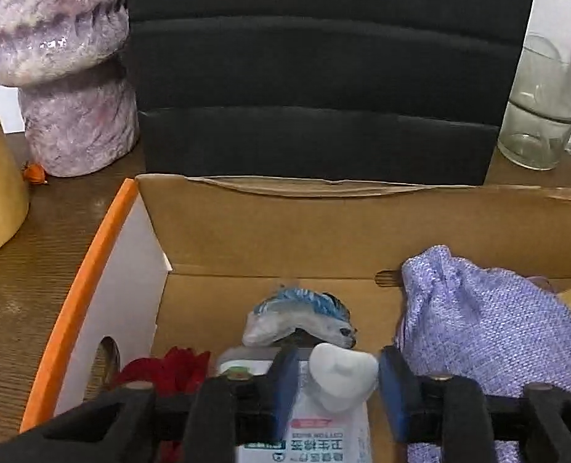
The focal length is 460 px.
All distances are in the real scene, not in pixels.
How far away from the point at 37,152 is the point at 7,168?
0.194ft

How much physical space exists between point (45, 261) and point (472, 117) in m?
0.318

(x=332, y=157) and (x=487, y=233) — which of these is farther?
(x=332, y=157)

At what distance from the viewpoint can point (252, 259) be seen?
0.270m

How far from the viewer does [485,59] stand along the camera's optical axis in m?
0.265

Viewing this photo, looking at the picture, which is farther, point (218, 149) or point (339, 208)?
point (218, 149)

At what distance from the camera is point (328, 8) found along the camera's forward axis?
0.262 meters

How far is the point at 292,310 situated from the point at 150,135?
0.198m

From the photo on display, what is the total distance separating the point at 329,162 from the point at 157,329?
0.169 meters

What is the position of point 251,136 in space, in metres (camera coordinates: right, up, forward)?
(-0.025, 0.067, 0.322)

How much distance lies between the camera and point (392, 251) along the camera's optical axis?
0.260 m

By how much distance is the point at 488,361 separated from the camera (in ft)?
0.577

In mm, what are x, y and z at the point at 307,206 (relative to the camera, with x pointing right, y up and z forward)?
(12, 13, 243)

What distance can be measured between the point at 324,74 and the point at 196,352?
191 mm

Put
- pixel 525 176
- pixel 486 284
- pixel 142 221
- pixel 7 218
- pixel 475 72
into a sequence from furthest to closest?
1. pixel 525 176
2. pixel 7 218
3. pixel 475 72
4. pixel 142 221
5. pixel 486 284

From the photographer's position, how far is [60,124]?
0.334 metres

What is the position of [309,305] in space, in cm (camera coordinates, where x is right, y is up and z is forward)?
(1.0, -3.1, 19.0)

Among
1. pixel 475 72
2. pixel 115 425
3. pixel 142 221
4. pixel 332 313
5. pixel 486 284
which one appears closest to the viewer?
pixel 115 425

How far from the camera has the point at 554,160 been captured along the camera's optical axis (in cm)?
36.4

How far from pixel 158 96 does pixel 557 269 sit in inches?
11.59

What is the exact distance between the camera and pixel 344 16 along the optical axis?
264 millimetres

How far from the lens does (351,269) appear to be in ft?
0.889

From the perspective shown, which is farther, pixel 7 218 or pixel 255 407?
pixel 7 218
